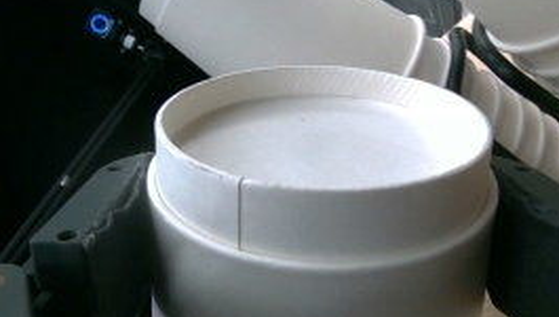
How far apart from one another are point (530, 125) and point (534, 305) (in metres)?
0.156

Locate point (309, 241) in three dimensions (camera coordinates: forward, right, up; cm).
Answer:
(6.5, 0.4, -1.2)

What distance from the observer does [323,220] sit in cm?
6.4

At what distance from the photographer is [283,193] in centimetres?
6.3

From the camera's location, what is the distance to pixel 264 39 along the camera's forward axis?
19.1 centimetres

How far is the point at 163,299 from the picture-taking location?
8.1 cm

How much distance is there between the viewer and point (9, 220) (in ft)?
3.769

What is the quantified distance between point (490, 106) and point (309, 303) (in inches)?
6.70

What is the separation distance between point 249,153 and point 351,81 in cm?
4.2

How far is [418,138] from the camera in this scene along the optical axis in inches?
3.54

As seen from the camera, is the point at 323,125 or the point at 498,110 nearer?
the point at 323,125

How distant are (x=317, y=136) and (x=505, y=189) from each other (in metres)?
0.036

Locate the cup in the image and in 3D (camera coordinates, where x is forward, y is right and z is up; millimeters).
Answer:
(319, 254), at (66, 6, -14)

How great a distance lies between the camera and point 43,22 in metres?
1.393

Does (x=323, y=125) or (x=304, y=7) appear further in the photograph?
(x=304, y=7)

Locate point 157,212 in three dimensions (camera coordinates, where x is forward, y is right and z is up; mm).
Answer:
(77, -21, -9)

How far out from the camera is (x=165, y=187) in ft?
0.251

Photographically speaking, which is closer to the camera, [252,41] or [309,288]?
[309,288]
